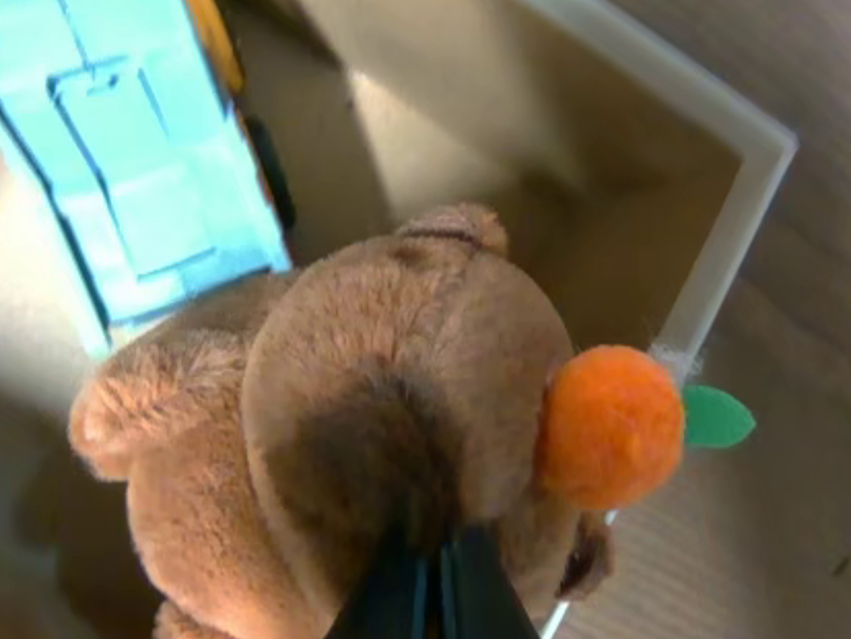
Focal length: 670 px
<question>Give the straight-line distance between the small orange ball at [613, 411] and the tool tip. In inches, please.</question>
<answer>1.3</answer>
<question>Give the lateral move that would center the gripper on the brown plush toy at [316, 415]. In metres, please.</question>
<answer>left 0.014</answer>
